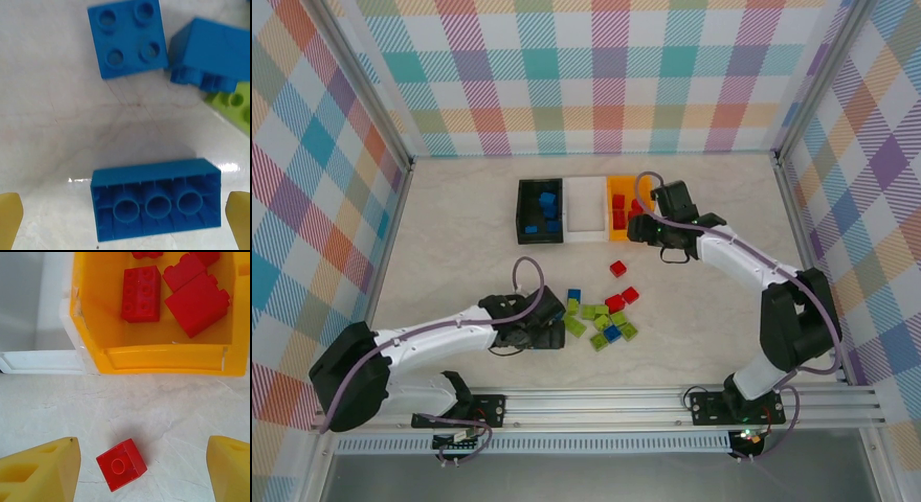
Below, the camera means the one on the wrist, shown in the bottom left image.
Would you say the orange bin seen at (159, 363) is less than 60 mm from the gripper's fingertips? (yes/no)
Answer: No.
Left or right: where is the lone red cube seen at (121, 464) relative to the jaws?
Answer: Left.
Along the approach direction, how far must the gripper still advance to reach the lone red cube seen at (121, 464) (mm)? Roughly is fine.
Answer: About 71 mm.
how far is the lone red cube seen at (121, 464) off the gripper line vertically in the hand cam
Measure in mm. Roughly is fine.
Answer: Down: 95 mm.
